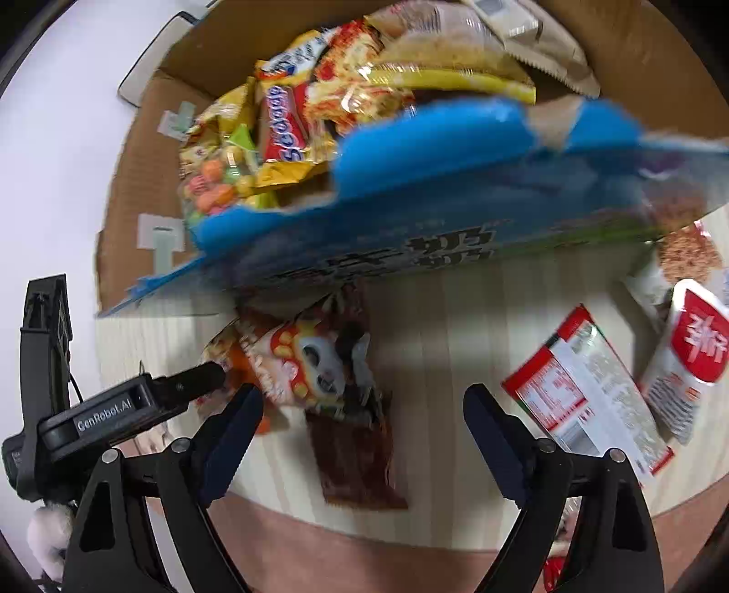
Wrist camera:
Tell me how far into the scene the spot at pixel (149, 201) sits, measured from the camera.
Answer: Roughly 15.4 centimeters from the viewpoint.
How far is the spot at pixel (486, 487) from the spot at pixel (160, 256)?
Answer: Somewhere around 26.5 centimeters.
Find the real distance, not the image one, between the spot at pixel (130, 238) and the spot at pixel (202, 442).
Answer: They're about 16.3 centimeters apart.
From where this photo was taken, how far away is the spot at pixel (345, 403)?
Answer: That's 14.9 centimeters.
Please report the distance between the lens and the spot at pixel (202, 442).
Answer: Depth: 6.8 centimeters.
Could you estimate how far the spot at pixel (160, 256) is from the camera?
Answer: Looks like 16.3 centimeters.
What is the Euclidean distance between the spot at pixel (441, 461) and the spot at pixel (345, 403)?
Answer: Best guess: 6.7 centimeters.
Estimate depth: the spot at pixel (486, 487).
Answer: Around 13.0 centimeters.
